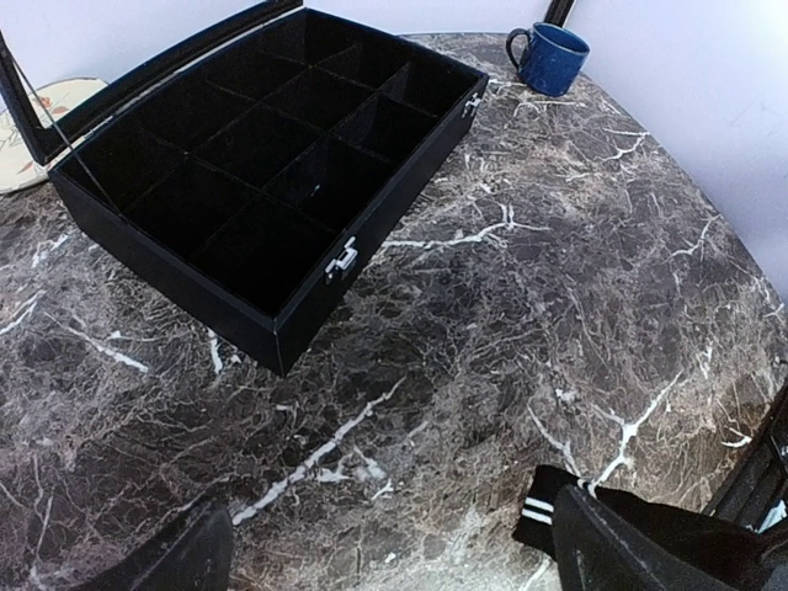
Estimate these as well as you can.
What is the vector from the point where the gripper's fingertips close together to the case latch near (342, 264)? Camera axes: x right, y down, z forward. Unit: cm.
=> -2.6, -7.3, 15.5
